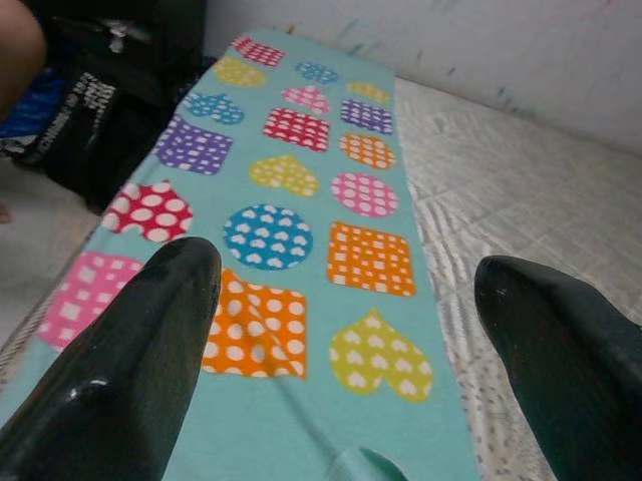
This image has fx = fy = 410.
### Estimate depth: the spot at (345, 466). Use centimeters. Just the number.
37.7

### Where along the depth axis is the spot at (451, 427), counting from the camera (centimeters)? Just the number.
45.0

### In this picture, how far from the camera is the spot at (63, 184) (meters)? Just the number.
1.093

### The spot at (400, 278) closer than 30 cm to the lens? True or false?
false

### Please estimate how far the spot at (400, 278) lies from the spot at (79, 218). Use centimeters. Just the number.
86.4

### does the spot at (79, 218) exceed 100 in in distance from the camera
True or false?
false

